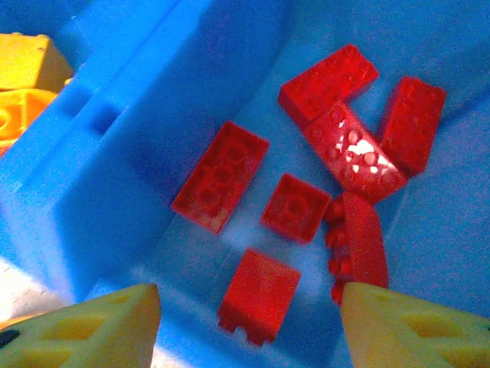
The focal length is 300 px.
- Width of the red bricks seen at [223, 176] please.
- approximately 1.3 in
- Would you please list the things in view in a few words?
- Toy bricks, a plastic bin, gripper fingers
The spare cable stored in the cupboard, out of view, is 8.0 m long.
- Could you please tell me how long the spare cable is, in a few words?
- 8.0 m
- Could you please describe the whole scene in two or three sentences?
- Several red toy bricks lie scattered in a blue plastic bin, some with their studs up and others turned over or on their sides. Yellow and orange pieces are partly visible beyond the bin's wall at the left. Two gripper fingers reach in from the bottom edge of the photo.
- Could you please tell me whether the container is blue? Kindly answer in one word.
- Yes
